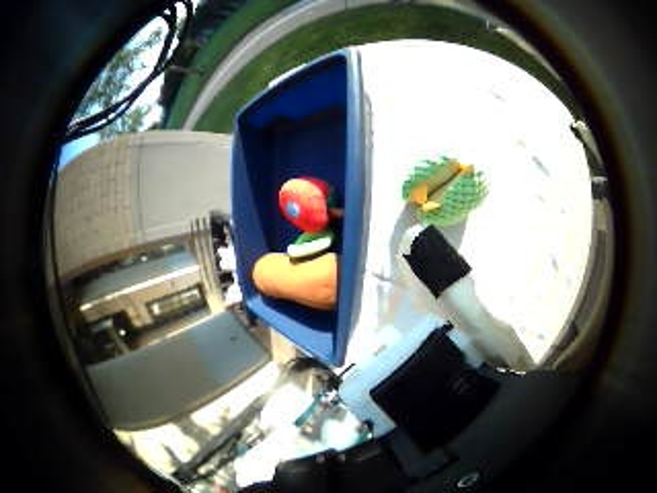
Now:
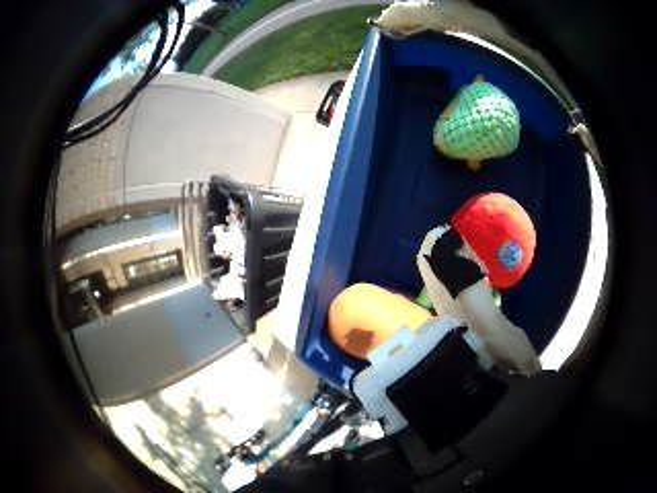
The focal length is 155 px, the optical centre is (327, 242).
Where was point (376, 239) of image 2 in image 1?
[278, 227]
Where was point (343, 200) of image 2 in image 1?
[238, 211]
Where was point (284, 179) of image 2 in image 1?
hidden
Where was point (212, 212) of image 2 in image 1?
[215, 239]
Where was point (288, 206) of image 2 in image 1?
hidden
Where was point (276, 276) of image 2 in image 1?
hidden
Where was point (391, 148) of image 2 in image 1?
[272, 175]
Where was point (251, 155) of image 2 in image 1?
hidden
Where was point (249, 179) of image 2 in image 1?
hidden
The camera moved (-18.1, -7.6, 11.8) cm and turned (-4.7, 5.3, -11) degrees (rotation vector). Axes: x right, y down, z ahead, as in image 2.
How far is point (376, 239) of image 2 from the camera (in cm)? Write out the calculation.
In image 1: (278, 227)
Lens distortion: small
Without the rotation = (278, 227) rotated by (4.7, -5.3, 11) degrees = (266, 202)
Parallax in x = 266 - 376 = -110 px
Pixels from centre = 266 - 327 = -61 px
Depth = (focal length * move right - pixels from centre * move ahead) / parallax = (155 * (-18.1) - (-61) * 11.8) / (-110) = (-2805.5 - (-719.8)) / (-110) = -2085.7 / (-110) = 19.0 cm
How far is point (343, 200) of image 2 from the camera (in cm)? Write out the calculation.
In image 1: (238, 211)
Lens distortion: too large to triangulate
Depth by eye ≈ 11.6 cm
